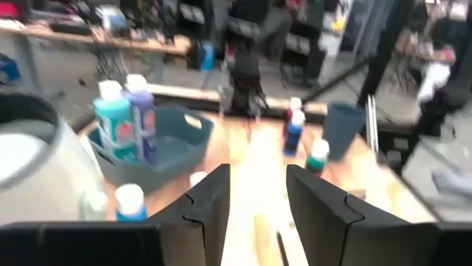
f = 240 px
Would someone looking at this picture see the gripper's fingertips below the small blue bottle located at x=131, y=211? No.
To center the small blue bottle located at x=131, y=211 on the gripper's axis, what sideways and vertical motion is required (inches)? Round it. Left by 5 in, down by 4 in.
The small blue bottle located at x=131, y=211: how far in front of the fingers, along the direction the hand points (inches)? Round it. 5 in.
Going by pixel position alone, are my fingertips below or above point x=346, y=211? Above.
